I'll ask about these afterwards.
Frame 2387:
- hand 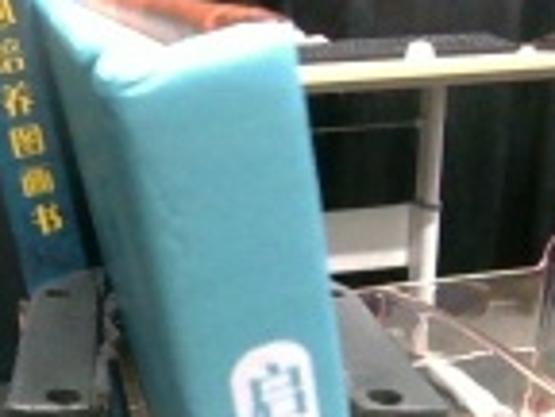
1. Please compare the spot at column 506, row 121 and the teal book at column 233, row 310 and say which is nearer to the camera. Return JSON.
{"estimate": "teal book at column 233, row 310"}
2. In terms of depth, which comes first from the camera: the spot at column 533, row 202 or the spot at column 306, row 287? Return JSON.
{"estimate": "spot at column 306, row 287"}
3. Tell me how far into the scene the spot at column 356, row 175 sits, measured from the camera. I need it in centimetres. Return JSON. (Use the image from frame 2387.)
{"estimate_cm": 205.7}
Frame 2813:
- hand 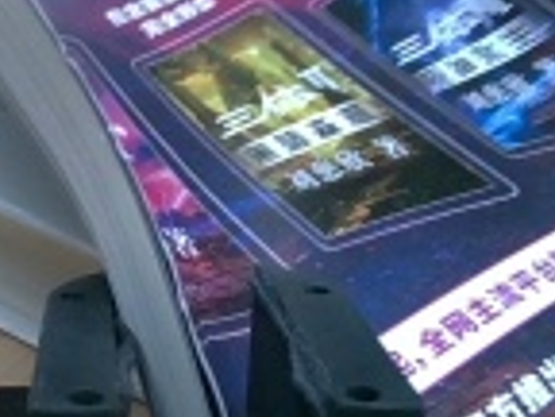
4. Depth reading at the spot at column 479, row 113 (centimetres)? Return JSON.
{"estimate_cm": 17.5}
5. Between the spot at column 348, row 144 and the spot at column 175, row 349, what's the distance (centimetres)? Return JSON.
{"estimate_cm": 7.5}
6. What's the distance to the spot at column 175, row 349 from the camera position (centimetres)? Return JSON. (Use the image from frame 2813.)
{"estimate_cm": 9.4}
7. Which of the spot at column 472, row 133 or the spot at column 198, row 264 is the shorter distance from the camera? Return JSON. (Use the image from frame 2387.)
{"estimate": "spot at column 198, row 264"}
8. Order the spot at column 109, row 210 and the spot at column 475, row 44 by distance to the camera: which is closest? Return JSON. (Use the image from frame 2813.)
{"estimate": "spot at column 109, row 210"}
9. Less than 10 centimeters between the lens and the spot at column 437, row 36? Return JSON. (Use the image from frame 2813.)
{"estimate": false}
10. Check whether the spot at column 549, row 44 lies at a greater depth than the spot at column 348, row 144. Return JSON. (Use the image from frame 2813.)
{"estimate": true}
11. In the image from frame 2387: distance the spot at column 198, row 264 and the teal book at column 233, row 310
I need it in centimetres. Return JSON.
{"estimate_cm": 0.4}
